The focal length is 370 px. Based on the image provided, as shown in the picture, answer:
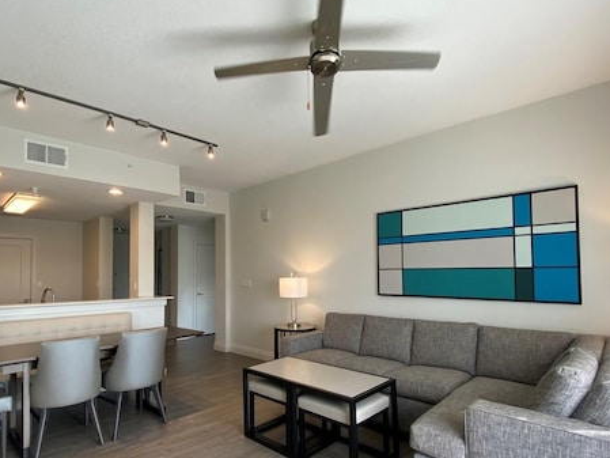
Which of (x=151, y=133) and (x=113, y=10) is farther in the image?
(x=151, y=133)

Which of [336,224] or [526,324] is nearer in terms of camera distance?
[526,324]

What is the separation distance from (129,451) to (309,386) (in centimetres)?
147

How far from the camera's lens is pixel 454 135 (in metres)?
3.72

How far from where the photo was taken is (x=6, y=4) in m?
1.88

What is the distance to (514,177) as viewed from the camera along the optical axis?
3.36 metres

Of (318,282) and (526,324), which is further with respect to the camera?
(318,282)

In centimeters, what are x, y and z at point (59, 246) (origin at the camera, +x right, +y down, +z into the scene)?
(-456, 34, 648)

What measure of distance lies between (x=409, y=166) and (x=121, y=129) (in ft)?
9.41

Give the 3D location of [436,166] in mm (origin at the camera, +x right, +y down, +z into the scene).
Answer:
(1282, -595, 3806)

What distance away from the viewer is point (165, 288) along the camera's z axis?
7.73m

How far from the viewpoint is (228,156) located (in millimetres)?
4300

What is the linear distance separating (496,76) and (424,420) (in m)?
2.41

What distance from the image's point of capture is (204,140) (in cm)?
377

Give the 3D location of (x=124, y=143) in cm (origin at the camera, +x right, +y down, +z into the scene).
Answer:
(-187, -87, 375)

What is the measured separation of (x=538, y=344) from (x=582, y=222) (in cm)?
100

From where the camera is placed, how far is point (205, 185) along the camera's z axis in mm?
5533

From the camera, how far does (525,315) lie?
3206 mm

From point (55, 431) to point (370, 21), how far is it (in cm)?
383

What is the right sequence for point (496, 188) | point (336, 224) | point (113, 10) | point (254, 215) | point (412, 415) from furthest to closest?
point (254, 215), point (336, 224), point (496, 188), point (412, 415), point (113, 10)

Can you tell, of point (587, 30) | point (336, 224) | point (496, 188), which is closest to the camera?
point (587, 30)

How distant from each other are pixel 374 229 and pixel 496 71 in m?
1.90

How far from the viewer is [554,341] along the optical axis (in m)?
2.85
